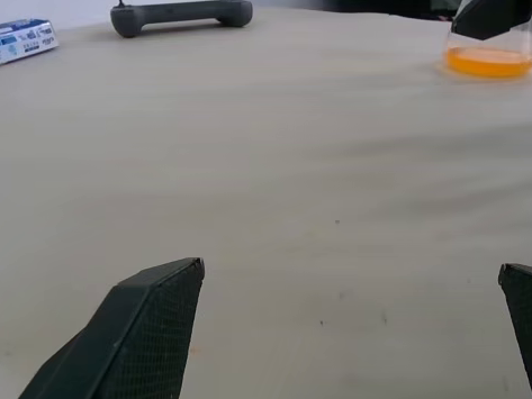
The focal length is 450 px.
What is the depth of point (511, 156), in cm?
27.1
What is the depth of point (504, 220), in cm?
21.0
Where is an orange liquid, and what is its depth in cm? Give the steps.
Position in the image: (483, 62)
Endpoints: (491, 77), (493, 50)
Span in the image = √((493 − 491)² + (77 − 50)²) = 27 px
Physical span ≈ 2.4 cm
Depth = focal length × physical span ÷ span in the image = 450 × 2.4 ÷ 27 = 40.0 cm
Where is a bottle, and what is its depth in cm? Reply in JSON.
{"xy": [513, 53], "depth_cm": 40.8}
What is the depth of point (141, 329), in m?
0.069
